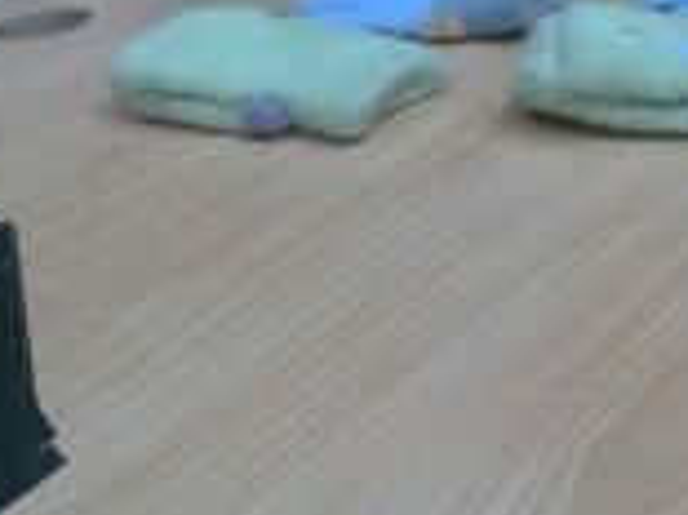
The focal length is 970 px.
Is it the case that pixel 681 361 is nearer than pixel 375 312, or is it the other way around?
pixel 681 361

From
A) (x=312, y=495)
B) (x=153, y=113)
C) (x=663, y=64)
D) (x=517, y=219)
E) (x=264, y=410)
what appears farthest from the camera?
(x=153, y=113)

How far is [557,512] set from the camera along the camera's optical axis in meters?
0.175

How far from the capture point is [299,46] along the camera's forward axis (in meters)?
0.350

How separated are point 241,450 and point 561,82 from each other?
168 millimetres

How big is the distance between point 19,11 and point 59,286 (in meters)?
0.296

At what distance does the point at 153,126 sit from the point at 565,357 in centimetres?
19.9

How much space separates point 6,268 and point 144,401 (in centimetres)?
13.0

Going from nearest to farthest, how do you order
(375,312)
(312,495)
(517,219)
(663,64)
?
(312,495), (375,312), (517,219), (663,64)

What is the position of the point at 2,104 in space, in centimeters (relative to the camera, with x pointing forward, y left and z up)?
(39.1, 13.5, 6.1)

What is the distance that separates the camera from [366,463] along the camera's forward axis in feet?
0.631

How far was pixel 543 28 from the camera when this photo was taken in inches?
12.80

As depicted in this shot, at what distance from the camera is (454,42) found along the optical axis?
39.8 cm

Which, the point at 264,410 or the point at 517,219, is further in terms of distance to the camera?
the point at 517,219

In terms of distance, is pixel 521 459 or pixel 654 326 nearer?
pixel 521 459

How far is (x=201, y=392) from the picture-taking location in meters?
0.218

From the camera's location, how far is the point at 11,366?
9.2 cm

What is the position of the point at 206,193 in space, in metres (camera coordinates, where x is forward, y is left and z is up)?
(0.303, 0.042, 0.020)

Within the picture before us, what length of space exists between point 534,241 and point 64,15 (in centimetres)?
33.0

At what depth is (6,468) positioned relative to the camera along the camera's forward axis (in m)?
0.092

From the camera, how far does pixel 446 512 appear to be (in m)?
0.178

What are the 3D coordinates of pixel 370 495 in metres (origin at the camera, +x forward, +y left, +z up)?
(0.185, -0.005, -0.045)

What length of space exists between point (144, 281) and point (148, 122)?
0.114 metres
